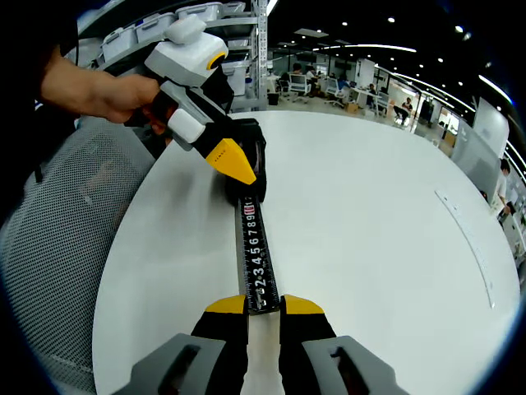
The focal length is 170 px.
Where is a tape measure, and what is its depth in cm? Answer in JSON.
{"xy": [260, 281], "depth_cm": 11.7}
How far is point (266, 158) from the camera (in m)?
0.277
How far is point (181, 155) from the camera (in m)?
0.299
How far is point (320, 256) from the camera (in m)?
0.157
